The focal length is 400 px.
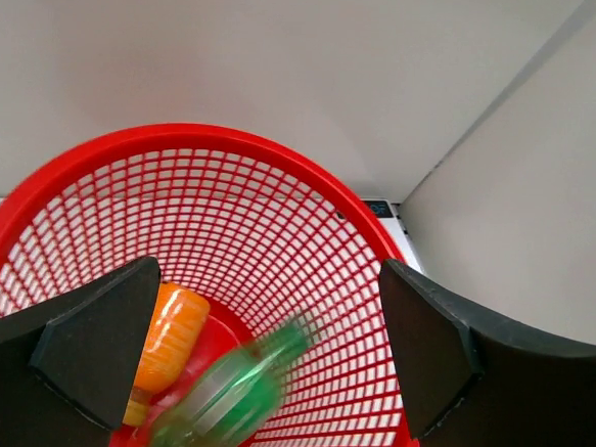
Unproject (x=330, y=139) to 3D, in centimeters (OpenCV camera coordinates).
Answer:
(4.3, -11.0, 52.9)

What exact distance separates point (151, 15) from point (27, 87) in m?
0.130

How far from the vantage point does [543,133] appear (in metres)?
0.541

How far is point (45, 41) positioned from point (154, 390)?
30.7 cm

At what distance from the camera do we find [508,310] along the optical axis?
574 millimetres

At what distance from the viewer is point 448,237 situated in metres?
0.661

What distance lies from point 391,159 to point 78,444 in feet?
1.889

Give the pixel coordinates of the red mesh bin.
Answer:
(268, 145)

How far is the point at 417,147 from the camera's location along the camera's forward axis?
2.001 feet

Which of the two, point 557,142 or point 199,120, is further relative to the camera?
point 557,142

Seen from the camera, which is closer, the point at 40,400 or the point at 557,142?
the point at 40,400

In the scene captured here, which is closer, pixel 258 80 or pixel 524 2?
pixel 258 80

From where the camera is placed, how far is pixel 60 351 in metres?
0.084

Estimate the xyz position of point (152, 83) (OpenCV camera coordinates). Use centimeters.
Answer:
(-13.9, -13.4, 37.7)

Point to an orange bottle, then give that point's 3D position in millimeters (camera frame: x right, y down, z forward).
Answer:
(167, 341), at (-117, 105, 353)

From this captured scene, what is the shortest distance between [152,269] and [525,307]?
0.553 m

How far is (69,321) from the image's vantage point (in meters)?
0.087

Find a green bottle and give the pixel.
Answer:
(226, 400)

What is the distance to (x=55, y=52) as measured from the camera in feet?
1.065

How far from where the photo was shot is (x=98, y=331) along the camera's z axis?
10.1 centimetres
